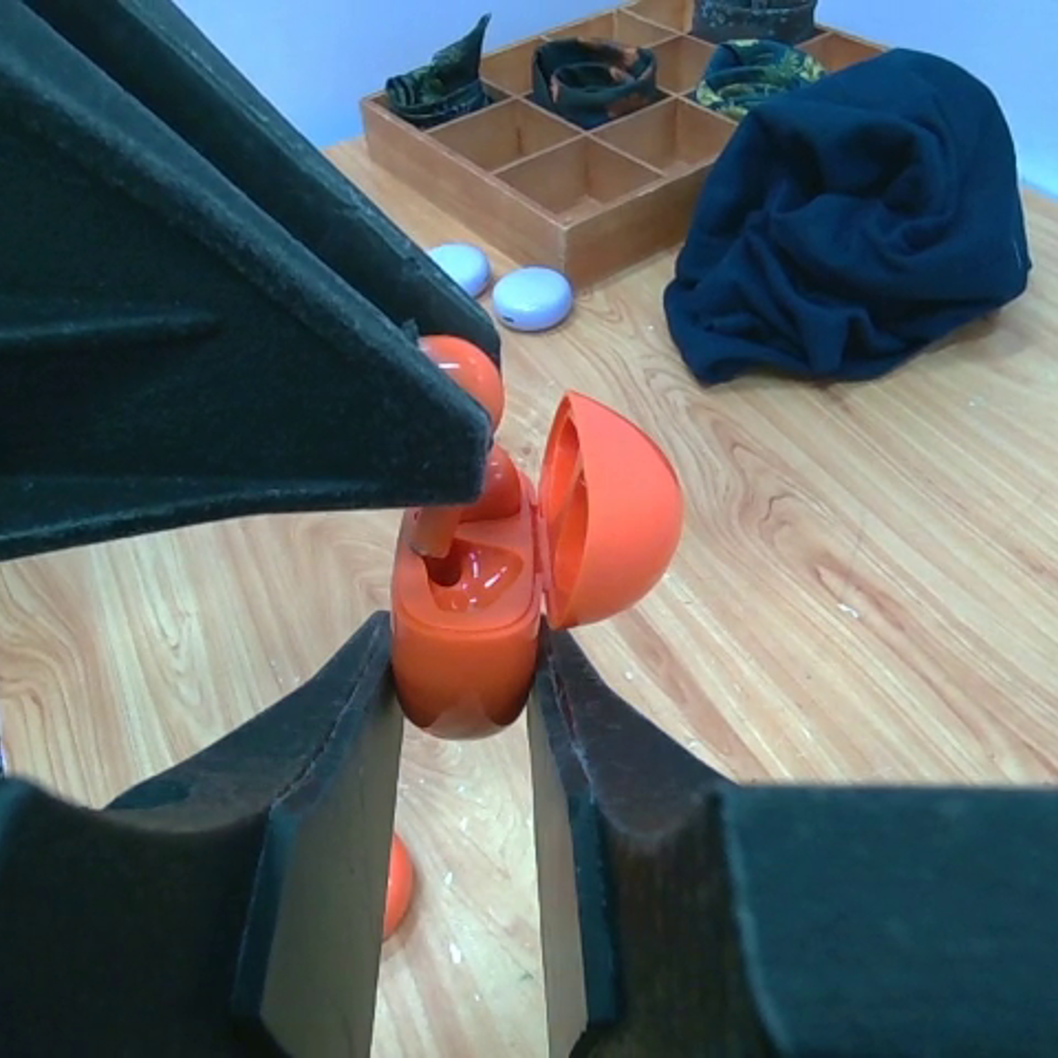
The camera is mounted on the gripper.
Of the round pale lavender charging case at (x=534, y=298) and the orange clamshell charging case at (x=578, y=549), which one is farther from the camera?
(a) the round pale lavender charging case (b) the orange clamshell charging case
a
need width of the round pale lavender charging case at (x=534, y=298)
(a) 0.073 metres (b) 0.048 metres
b
